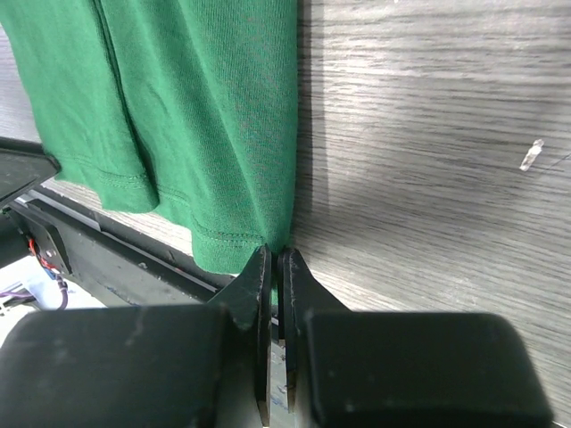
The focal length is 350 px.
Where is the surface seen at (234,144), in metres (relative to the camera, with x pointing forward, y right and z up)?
(0.132, -0.020, 0.026)

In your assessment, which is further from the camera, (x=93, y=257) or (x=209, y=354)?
(x=93, y=257)

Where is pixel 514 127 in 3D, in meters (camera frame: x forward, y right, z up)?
(0.088, 0.058, 0.022)

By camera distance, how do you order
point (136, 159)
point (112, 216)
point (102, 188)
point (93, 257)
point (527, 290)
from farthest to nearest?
point (93, 257) → point (112, 216) → point (102, 188) → point (136, 159) → point (527, 290)

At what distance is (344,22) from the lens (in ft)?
0.333

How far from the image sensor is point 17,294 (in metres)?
0.716

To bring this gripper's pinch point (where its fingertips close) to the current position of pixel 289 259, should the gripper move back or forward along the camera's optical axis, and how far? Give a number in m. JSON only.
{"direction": "back", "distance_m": 0.021}

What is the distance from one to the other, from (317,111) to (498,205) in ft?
0.209

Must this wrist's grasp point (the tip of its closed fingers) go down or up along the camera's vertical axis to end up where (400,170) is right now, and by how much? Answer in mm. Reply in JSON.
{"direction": "up", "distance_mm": 32}

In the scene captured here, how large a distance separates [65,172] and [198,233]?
0.151 meters

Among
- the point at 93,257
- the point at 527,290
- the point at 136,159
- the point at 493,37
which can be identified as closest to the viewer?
the point at 493,37

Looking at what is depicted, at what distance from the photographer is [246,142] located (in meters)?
0.127

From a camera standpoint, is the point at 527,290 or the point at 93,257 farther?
the point at 93,257

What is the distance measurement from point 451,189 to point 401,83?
3.5 centimetres

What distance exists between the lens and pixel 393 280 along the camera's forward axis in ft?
0.442

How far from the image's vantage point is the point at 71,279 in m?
0.435

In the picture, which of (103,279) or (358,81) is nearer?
(358,81)

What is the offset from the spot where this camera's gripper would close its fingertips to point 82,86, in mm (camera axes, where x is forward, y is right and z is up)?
(38, -108, 87)

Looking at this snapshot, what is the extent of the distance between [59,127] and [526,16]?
9.89 inches

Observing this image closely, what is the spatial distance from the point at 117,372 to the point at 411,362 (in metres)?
0.027

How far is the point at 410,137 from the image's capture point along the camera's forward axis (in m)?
0.105

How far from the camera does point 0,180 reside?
237 millimetres

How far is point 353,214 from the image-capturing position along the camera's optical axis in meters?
0.132

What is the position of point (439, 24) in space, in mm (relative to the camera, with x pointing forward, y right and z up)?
(88, 39, 48)

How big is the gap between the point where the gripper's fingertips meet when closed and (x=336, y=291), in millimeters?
31

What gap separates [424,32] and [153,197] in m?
0.154

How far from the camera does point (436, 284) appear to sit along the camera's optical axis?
12.4 cm
